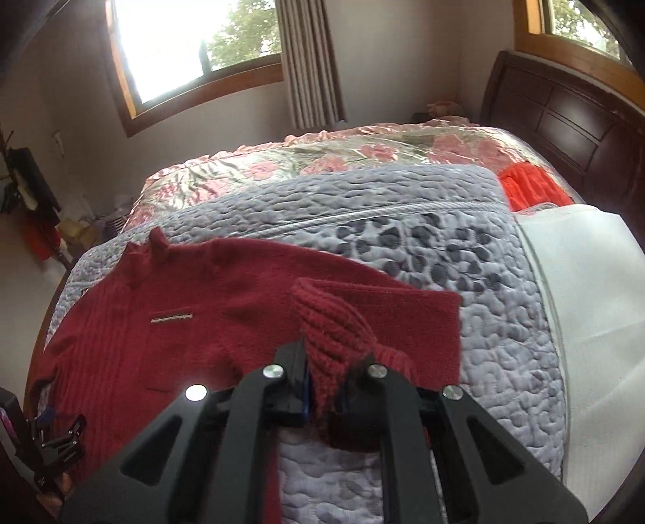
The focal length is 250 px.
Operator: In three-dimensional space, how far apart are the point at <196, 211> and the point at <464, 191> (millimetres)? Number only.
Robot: 412
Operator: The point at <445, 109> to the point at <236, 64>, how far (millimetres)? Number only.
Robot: 1438
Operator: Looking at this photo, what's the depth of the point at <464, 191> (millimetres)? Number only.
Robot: 286
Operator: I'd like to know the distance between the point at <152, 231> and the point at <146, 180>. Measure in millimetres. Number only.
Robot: 1179
